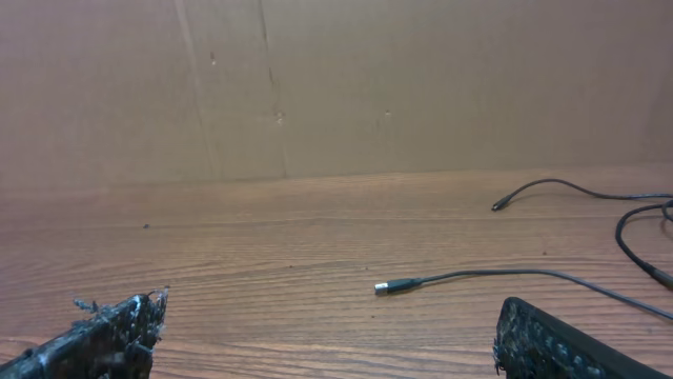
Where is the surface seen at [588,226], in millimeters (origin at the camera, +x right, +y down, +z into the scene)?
(320, 49, 424)

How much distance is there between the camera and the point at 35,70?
62.5cm

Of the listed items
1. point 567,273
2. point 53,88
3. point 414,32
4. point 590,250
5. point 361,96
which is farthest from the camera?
point 53,88

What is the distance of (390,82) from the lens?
1.861 feet

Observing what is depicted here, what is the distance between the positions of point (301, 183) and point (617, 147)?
54.5 cm

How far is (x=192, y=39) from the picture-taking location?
1.881ft

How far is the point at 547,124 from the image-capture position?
1.860ft

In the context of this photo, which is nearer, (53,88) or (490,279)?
(490,279)

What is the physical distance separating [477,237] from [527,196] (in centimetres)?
14.2

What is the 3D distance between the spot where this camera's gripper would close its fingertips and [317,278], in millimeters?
301

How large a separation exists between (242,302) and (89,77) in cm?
54.1

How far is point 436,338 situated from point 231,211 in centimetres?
37.5

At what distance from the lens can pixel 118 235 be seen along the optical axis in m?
0.52

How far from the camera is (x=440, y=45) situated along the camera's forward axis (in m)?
0.54

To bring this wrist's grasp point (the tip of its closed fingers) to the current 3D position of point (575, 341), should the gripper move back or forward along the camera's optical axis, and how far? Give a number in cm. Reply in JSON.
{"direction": "back", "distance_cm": 2.7}

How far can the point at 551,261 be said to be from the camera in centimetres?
37.3

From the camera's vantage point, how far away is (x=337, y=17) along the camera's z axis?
53.6cm

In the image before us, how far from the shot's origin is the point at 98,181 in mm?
712

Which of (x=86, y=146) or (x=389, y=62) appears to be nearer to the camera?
(x=389, y=62)

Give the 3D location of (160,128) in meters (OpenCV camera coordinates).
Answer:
(-0.330, -0.111, 0.647)

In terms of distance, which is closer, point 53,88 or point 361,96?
point 361,96

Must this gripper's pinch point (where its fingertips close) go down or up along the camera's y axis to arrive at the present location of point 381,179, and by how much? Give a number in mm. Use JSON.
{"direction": "up", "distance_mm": 49}

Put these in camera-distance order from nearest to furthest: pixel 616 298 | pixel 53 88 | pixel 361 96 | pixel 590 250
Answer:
pixel 616 298, pixel 590 250, pixel 361 96, pixel 53 88

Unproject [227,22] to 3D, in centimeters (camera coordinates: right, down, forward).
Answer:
(-17.4, -27.0, 55.6)

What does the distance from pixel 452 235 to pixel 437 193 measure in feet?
0.40

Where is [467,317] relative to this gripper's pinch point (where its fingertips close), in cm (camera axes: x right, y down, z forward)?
(12.5, 8.7, 22.3)

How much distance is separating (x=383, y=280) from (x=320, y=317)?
8.2cm
